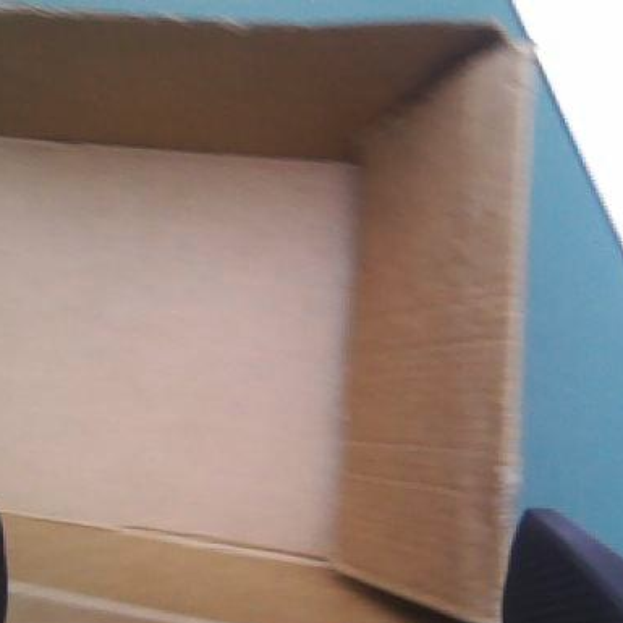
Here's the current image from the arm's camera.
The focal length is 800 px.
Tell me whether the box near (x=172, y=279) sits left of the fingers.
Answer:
Yep
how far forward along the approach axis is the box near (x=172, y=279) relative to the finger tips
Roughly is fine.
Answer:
It's 25 centimetres.
